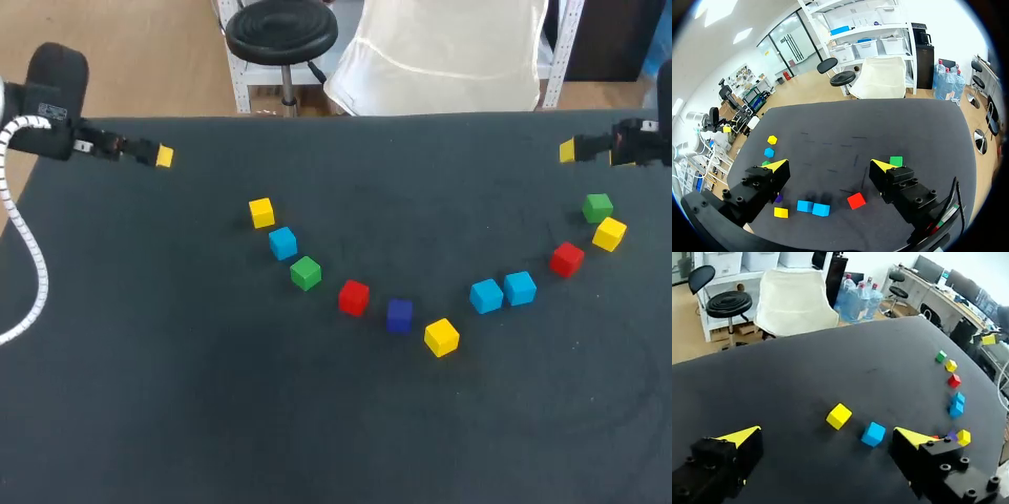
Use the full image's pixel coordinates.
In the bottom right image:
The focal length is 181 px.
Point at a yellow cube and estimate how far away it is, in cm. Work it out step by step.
Pixel: (839, 415)
Opposite edges: (829, 425), (847, 408)
Apparent size = √((847 − 829)² + (425 − 408)²) = 25 px
True size ≈ 4.4 cm
Distance from the camera = focal length × true size ÷ apparent size = 181 × 4.4 ÷ 25 = 31.9 cm
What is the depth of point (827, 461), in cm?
26.6
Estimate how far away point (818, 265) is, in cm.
160.7
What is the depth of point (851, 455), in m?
0.282
